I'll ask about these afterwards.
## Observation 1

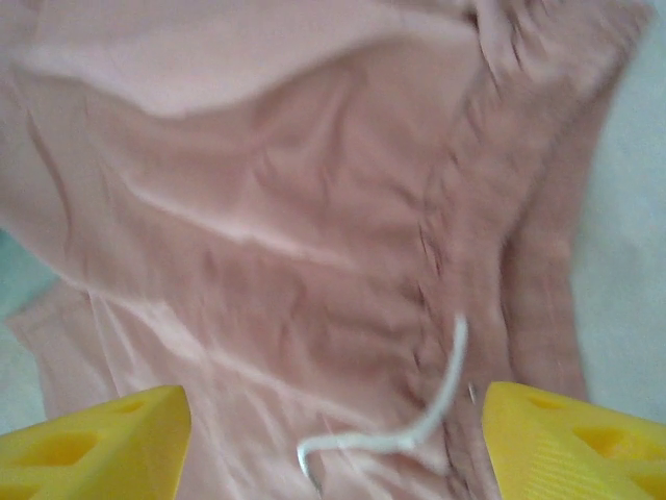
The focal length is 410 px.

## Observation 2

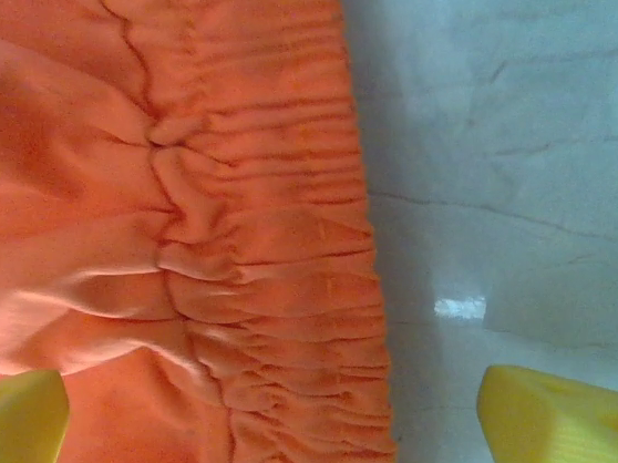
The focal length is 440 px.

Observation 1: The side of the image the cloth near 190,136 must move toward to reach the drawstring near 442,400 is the right.
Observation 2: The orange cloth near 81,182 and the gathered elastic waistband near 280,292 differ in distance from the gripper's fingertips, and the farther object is the orange cloth.
